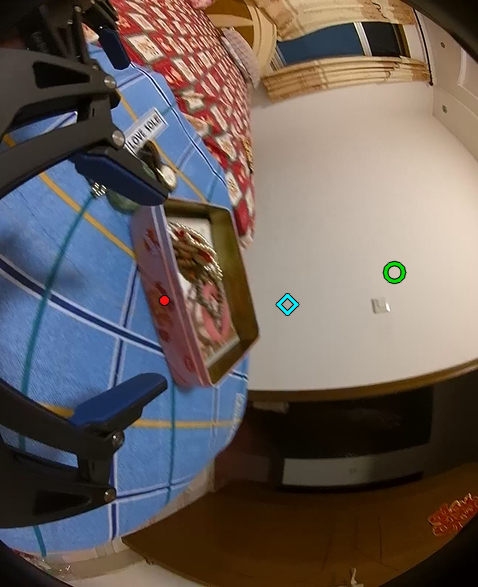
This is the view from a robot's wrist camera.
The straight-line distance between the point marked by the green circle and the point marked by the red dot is 55.2 inches.
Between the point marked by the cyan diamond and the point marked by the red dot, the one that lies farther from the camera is the point marked by the cyan diamond.
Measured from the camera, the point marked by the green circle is 43.3 inches away.
